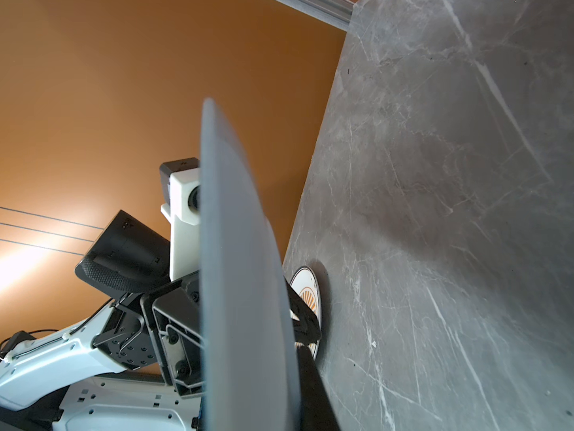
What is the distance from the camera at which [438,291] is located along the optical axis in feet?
0.75

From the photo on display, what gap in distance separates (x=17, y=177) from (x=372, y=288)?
30.38 inches

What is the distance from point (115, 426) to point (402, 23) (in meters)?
0.67

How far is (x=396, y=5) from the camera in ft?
1.33

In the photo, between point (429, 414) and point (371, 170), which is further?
point (371, 170)

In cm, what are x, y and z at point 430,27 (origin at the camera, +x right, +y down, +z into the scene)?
(17.0, -20.8, 31.4)

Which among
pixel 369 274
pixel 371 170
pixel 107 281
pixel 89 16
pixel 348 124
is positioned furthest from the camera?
pixel 89 16

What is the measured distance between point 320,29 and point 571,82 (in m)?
0.59

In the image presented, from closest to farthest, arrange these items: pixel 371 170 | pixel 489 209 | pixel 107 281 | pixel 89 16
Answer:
pixel 489 209 → pixel 107 281 → pixel 371 170 → pixel 89 16

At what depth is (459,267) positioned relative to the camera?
217mm

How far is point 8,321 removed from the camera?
0.65 meters

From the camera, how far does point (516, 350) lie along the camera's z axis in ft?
0.56

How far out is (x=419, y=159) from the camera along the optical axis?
0.29 m

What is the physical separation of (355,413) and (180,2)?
0.76 m

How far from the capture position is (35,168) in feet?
1.92

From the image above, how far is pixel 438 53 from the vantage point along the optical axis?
0.961 ft

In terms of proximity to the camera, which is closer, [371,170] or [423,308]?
[423,308]

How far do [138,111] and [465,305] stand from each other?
68.1 cm

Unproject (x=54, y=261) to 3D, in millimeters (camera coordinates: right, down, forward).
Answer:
(-567, 104, 636)

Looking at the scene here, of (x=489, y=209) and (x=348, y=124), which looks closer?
(x=489, y=209)

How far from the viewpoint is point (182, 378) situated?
17.2 centimetres

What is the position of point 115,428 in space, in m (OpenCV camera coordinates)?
(-0.245, 0.284, 0.381)

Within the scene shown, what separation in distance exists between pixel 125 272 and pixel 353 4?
0.70 metres
